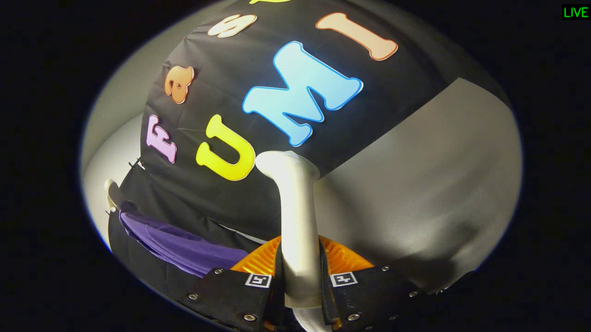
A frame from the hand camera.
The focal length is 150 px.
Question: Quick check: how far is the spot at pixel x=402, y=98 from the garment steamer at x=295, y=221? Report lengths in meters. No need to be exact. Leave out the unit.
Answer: 0.53

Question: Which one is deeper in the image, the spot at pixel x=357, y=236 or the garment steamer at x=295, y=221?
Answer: spot at pixel x=357, y=236

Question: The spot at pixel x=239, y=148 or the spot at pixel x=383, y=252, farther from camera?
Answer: spot at pixel x=239, y=148

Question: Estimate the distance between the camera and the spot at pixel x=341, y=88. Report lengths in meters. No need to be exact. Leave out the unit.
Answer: 0.39

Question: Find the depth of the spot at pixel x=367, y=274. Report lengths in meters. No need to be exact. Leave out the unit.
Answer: 0.06

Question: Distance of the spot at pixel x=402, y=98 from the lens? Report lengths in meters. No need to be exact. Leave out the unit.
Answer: 0.36

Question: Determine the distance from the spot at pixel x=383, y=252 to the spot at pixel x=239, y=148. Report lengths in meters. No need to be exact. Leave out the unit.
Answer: 0.62

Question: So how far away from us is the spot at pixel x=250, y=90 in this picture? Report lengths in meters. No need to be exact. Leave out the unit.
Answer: 0.44

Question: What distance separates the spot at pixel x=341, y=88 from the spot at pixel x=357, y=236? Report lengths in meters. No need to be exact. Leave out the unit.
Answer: 0.45

